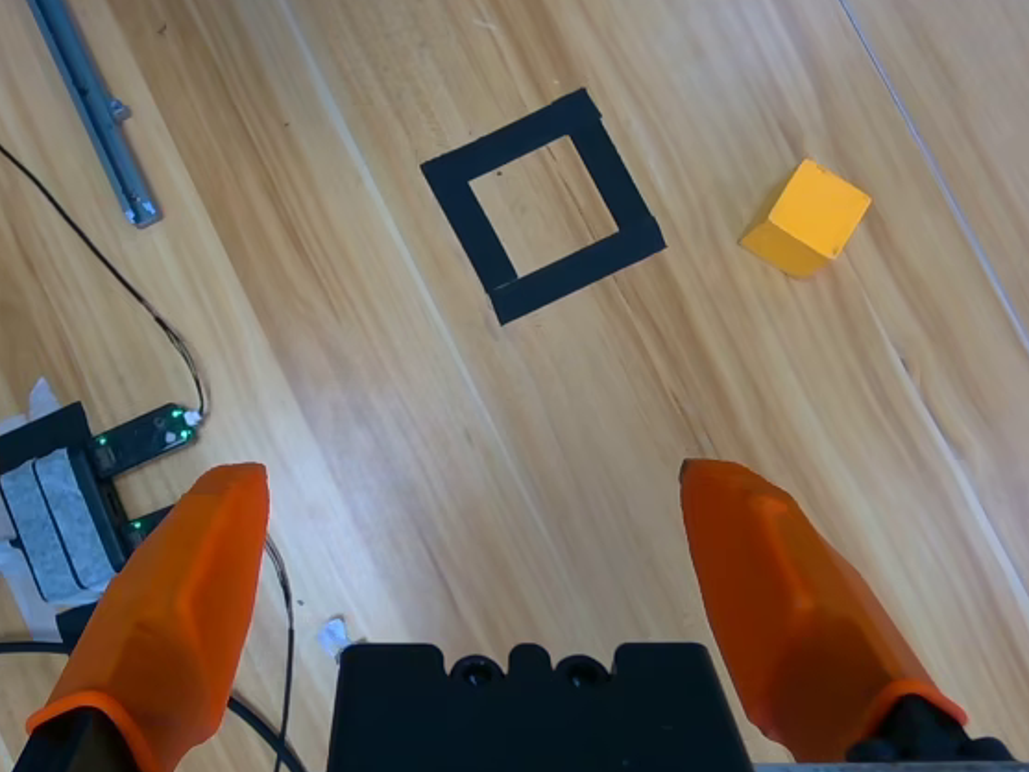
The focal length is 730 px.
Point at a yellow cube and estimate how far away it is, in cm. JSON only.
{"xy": [806, 226], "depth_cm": 36.0}
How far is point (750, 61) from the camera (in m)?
0.41
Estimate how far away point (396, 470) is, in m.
0.40
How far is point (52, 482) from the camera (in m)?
0.38
